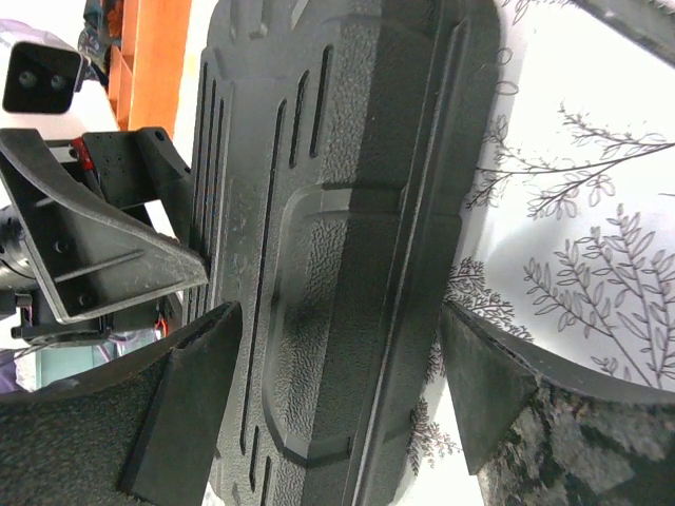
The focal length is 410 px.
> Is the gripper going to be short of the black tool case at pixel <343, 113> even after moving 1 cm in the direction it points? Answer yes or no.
yes
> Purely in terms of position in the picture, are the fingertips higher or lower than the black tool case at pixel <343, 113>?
lower
